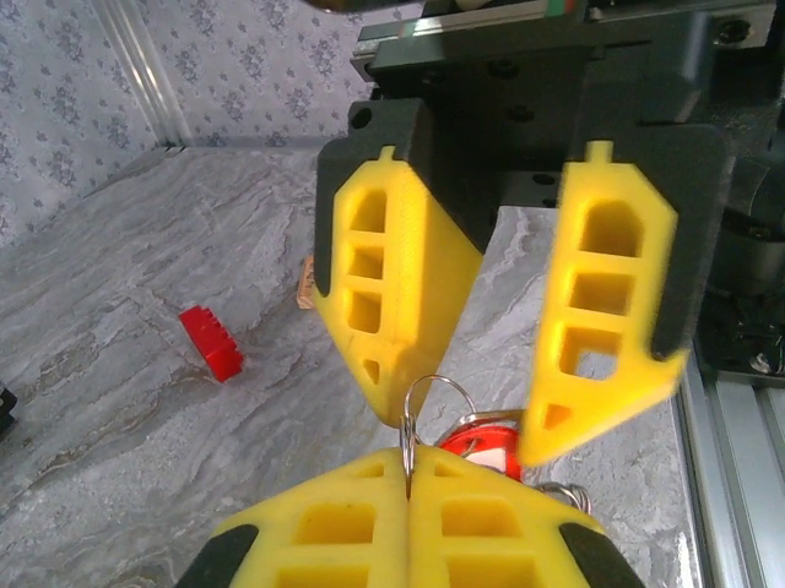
Moving the red-headed key seen at x=481, y=445 toward the red block seen at x=211, y=343: is that a move to the left or to the right in this view?
left
Depth check: is the red block seen at x=211, y=343 closer to or farther from the camera than the red-headed key seen at x=481, y=445 is? Answer closer or farther.
farther
I'm curious, is the red block seen at x=211, y=343 narrower than 5 centimeters?
yes
